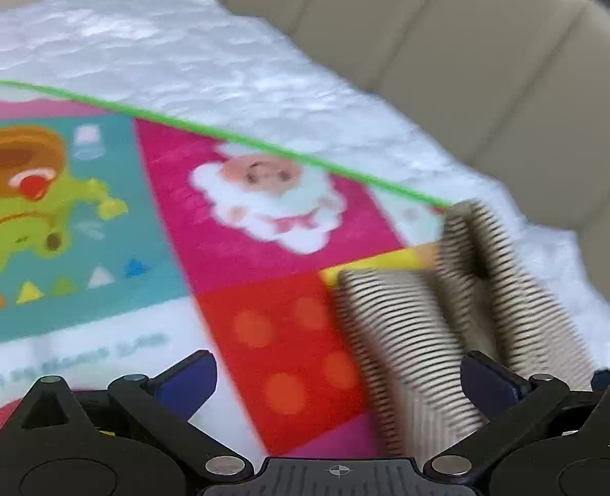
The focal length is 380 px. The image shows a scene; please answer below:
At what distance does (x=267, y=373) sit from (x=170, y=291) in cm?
7.2

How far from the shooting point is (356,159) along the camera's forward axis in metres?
0.40

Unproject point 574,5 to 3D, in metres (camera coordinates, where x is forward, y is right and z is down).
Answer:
(0.341, 0.352, -0.336)

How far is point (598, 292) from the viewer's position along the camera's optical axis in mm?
447

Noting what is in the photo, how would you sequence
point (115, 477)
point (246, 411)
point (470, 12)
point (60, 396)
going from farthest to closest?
point (470, 12) > point (246, 411) > point (60, 396) > point (115, 477)

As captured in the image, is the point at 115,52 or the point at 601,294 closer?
the point at 115,52

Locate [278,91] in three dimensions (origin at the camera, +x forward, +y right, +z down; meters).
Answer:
(0.442, -0.035, -0.192)

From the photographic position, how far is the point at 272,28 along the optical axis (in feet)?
1.97

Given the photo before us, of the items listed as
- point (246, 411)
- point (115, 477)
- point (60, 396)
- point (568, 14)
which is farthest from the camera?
point (568, 14)

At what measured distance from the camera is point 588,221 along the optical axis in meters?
0.43

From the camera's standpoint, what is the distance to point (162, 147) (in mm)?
288

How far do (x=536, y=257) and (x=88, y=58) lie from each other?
0.58m

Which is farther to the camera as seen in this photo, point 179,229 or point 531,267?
point 531,267

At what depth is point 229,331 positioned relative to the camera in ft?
0.68

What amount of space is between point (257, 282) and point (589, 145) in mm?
470

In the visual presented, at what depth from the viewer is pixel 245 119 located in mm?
370

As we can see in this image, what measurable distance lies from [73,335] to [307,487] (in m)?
0.17

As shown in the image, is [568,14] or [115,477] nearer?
[115,477]

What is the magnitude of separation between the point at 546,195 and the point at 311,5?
48.2 centimetres

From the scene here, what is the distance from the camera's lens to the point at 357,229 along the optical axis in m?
0.31

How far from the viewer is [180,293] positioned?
211 mm

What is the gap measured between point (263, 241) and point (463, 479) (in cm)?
22.1

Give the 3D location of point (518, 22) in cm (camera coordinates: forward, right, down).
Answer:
(39.6, 28.3, -31.4)
